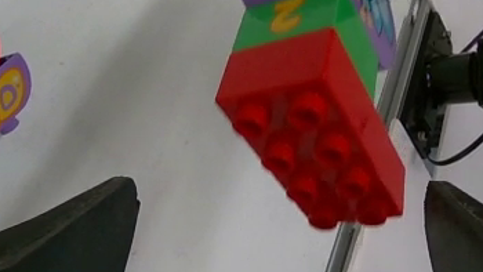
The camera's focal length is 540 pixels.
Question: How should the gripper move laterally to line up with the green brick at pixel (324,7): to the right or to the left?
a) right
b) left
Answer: a

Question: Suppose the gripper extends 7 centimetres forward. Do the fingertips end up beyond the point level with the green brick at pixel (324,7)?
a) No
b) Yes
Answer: b

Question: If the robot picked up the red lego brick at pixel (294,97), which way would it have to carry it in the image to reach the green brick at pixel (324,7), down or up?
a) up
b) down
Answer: a

